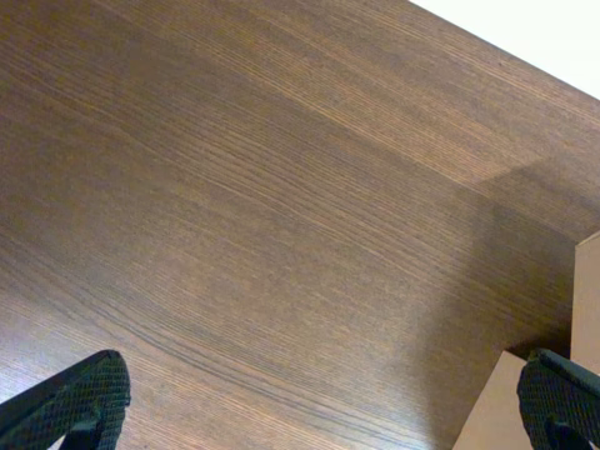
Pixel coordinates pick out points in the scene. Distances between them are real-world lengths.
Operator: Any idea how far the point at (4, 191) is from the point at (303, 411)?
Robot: 345 mm
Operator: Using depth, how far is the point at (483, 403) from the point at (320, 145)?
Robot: 304 mm
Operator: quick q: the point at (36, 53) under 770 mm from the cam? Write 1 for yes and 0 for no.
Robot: 1
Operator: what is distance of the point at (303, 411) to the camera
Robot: 386 mm
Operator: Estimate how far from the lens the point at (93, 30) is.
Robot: 404 mm
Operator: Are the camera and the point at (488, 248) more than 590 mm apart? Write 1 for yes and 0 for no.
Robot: 0
